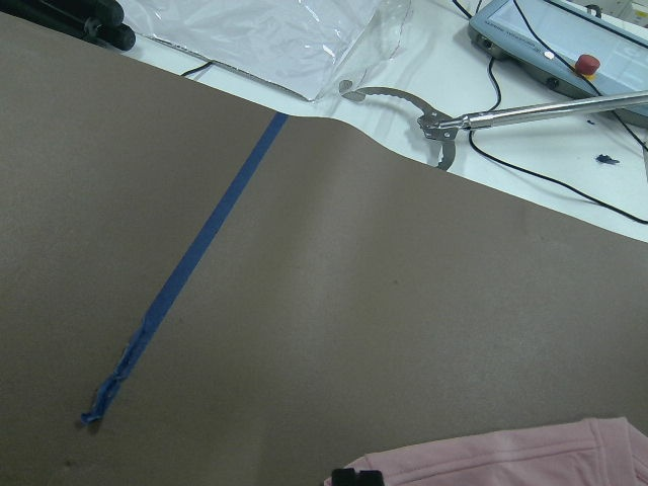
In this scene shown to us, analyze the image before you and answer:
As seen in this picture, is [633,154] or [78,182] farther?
[633,154]

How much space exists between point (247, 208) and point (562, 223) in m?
0.23

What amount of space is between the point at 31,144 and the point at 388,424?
28.6cm

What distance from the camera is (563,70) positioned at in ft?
2.10

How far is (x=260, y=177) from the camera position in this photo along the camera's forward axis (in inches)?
12.95

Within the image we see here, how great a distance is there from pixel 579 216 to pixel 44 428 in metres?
0.53

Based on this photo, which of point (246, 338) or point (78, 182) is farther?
point (78, 182)

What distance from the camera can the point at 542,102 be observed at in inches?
25.58

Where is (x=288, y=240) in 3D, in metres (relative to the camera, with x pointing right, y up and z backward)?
(-0.023, 0.003, -0.301)

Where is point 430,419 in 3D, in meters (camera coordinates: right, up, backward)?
(0.056, -0.092, -0.250)

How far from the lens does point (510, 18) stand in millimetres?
708

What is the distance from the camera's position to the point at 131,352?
0.795ft

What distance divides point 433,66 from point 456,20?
5.91 inches

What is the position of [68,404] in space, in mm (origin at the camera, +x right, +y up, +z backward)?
(-121, -75, -223)

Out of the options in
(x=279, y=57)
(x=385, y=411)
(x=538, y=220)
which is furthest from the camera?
(x=279, y=57)

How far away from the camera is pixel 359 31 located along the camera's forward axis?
644mm

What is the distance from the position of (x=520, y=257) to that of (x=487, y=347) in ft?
0.26

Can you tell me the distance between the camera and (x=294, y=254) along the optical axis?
0.30m

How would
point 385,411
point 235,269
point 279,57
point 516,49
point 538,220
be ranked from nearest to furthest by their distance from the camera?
point 385,411
point 235,269
point 538,220
point 279,57
point 516,49

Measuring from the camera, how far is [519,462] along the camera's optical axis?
24.4 cm

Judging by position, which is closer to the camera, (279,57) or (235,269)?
(235,269)

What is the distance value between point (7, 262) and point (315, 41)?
1.573 ft

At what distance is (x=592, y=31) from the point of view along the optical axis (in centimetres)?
74.2
